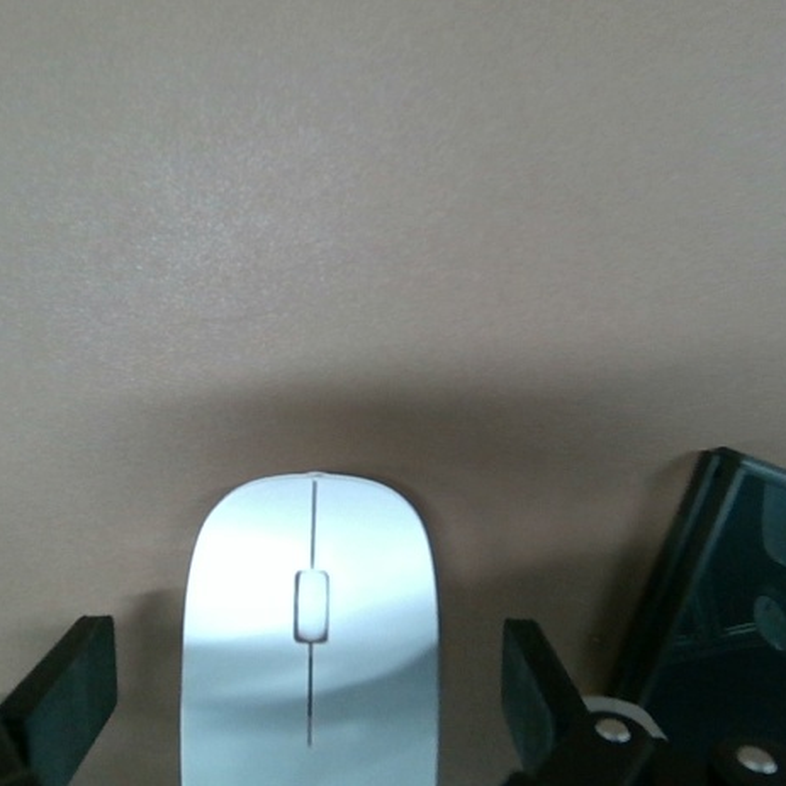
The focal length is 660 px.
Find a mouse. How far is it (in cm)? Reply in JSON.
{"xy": [309, 671], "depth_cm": 14.6}
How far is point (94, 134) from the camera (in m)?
0.157
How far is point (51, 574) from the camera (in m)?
0.166
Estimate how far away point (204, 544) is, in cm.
15.1
